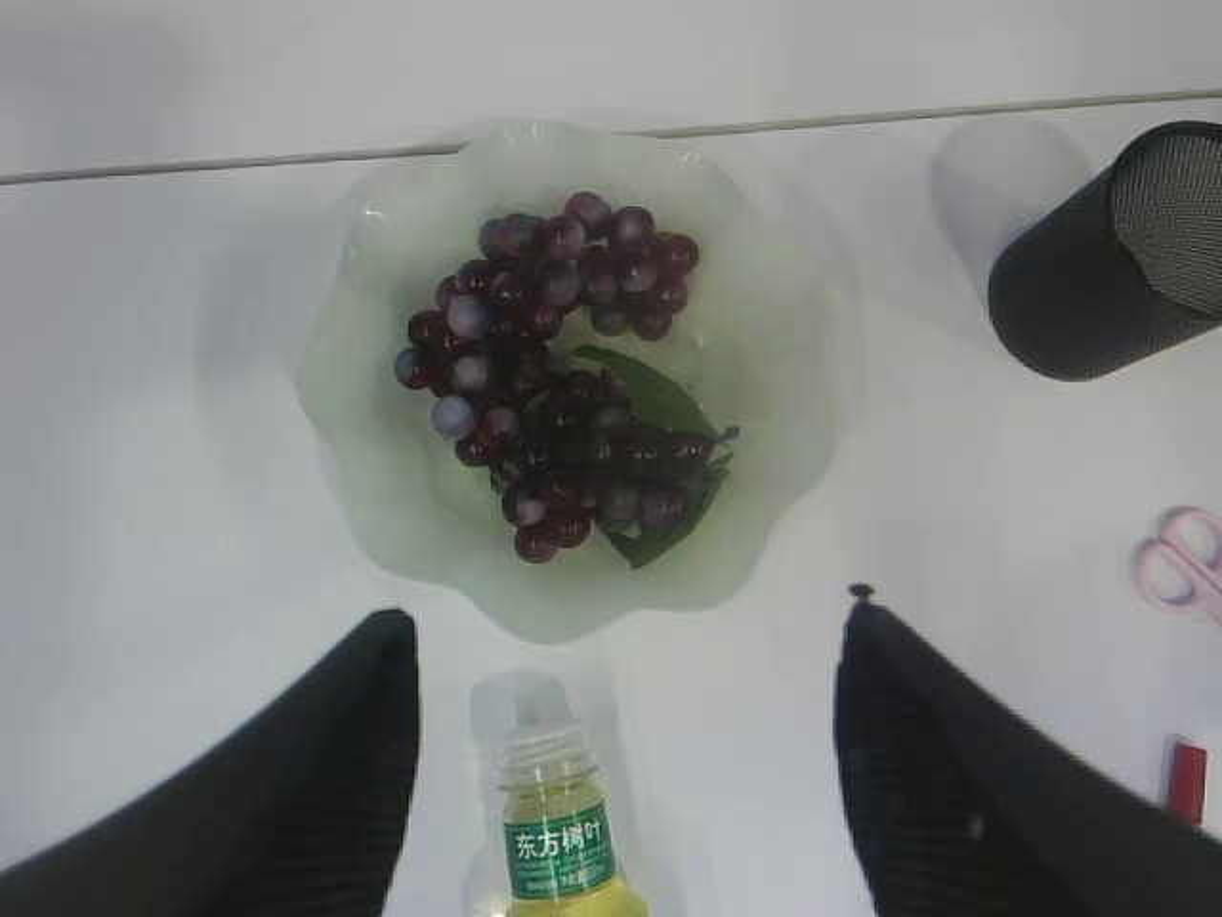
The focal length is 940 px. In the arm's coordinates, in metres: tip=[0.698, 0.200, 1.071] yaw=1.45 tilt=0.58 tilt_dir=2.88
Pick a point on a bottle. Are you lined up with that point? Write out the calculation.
Bottle: at (566, 874)
Spot straight below the gripper: (561, 637)
Error right in the image ≈ 0.003 m
Error up in the image ≈ -0.084 m
Image right, in the arm's axes = (cos(yaw), sin(yaw)) = (cos(1.45), sin(1.45)) = (0.121, 0.993)
Image up, in the arm's axes = (-sin(yaw), cos(yaw)) = (-0.993, 0.121)
Move = error right × image right + error up × image up = 0.003 × (0.121, 0.993) + (-0.084) × (-0.993, 0.121) = (0.084, -0.007) m
New position = tip + move = (0.698, 0.200) + (0.084, -0.007) = (0.782, 0.193) m
Length of the move = √(0.084² + (-0.007)²) = 0.084 m
Lined up (within 0.02 m)? 0.084 ≥ 0.02, so no
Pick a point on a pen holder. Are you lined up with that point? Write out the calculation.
Pen holder: at (1114, 277)
Spot straight below the gripper: (561, 637)
Error right in the image ≈ 0.210 m
Error up in the image ≈ 0.138 m
Image right, in the arm's axes = (cos(yaw), sin(yaw)) = (cos(1.45), sin(1.45)) = (0.121, 0.993)
Image up, in the arm's axes = (-sin(yaw), cos(yaw)) = (-0.993, 0.121)
Move = error right × image right + error up × image up = 0.210 × (0.121, 0.993) + 0.138 × (-0.993, 0.121) = (-0.112, 0.225) m
New position = tip + move = (0.698, 0.200) + (-0.112, 0.225) = (0.586, 0.425) m
Length of the move = √((-0.112)² + 0.225²) = 0.251 m
Lined up (within 0.02 m)? 0.251 ≥ 0.02, so no
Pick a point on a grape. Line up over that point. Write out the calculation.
Grape: at (583, 205)
Spot straight below the gripper: (561, 637)
Error right in the image ≈ 0.005 m
Error up in the image ≈ 0.171 m
Image right, in the arm's axes = (cos(yaw), sin(yaw)) = (cos(1.45), sin(1.45)) = (0.121, 0.993)
Image up, in the arm's axes = (-sin(yaw), cos(yaw)) = (-0.993, 0.121)
Move = error right × image right + error up × image up = 0.005 × (0.121, 0.993) + 0.171 × (-0.993, 0.121) = (-0.169, 0.026) m
New position = tip + move = (0.698, 0.200) + (-0.169, 0.026) = (0.529, 0.226) m
Length of the move = √((-0.169)² + 0.026²) = 0.171 m
Lined up already (within 0.02 m)? 0.171 ≥ 0.02, so no
